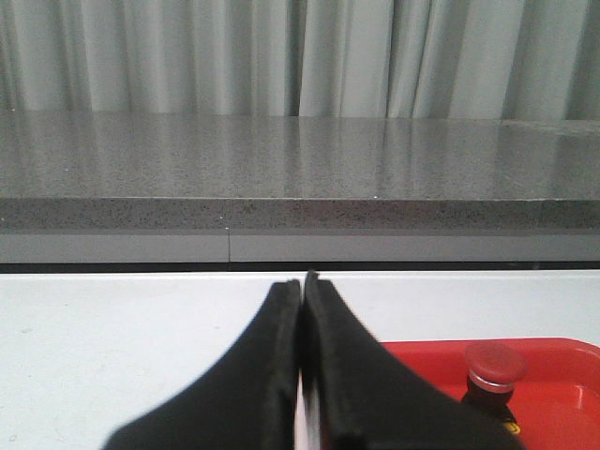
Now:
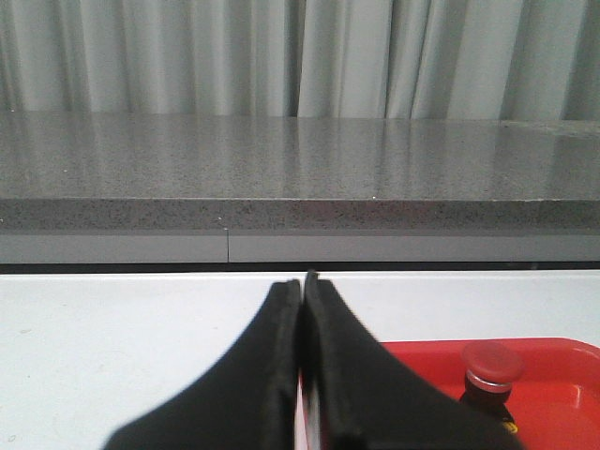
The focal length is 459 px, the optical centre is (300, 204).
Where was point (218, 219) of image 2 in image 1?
[220, 219]
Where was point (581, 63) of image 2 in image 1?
[583, 63]
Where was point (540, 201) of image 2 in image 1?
[542, 200]
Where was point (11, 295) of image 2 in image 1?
[12, 295]
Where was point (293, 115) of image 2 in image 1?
[294, 115]
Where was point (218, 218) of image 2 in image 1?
[220, 218]
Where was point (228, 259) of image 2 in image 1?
[229, 258]
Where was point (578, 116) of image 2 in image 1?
[580, 116]
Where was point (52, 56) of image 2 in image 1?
[53, 56]
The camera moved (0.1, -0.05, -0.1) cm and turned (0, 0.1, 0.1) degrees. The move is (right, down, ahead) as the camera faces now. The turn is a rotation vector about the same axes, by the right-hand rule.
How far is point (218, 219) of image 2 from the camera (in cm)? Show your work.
In image 1: (220, 219)
Lens distortion: small
Corrected for the turn = (220, 219) rotated by (0, -0.1, -0.1) degrees = (219, 219)
Parallax in x = 219 - 218 = 1 px, too small to triangulate
Estimated depth ≈ 55.0 cm
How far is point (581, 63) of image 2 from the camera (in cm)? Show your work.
In image 1: (583, 63)
Lens distortion: small
Corrected for the turn = (583, 63) rotated by (0, -0.1, -0.1) degrees = (582, 63)
Parallax in x = 582 - 581 = 1 px, too small to triangulate
Estimated depth ≈ 123.0 cm
